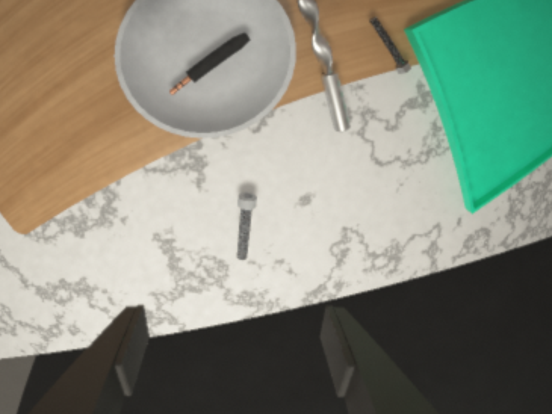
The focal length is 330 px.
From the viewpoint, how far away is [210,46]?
0.540 feet

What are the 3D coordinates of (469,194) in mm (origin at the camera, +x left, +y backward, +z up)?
(-157, -236, 16)

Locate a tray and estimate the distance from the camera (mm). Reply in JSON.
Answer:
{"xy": [505, 80], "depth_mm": 200}

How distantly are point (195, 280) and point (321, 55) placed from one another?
0.185m

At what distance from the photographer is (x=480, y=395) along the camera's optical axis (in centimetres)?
32.8

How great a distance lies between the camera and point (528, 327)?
0.396 metres

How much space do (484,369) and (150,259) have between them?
0.453 metres

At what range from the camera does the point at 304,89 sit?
19.0 cm

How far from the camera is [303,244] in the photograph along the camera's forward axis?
0.246 m

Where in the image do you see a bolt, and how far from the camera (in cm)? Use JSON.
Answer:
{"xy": [244, 222], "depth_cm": 21.7}

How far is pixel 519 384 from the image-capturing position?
0.322 m

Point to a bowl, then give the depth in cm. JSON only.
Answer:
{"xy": [192, 33], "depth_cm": 15.9}

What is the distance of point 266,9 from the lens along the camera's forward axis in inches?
5.98

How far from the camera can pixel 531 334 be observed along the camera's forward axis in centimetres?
38.3

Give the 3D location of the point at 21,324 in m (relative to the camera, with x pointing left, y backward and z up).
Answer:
(0.249, -0.237, -0.106)

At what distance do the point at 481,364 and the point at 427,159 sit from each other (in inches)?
13.35

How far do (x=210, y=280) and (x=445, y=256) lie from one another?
0.215 metres

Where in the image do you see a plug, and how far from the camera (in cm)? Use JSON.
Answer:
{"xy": [212, 61], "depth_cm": 16.1}
